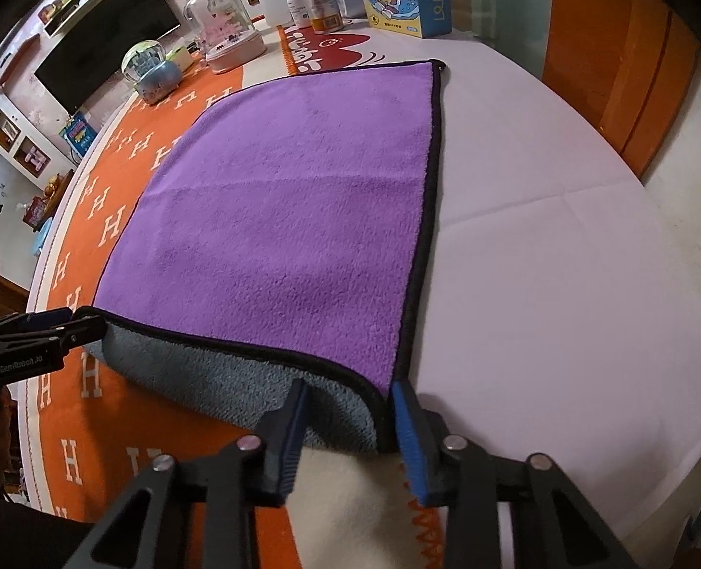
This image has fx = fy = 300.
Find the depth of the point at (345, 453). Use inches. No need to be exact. 5 in
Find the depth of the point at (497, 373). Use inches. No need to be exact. 5 in
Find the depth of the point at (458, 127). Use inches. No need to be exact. 8 in
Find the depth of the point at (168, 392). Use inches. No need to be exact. 6 in
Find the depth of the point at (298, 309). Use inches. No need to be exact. 6 in
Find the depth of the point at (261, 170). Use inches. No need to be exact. 8 in
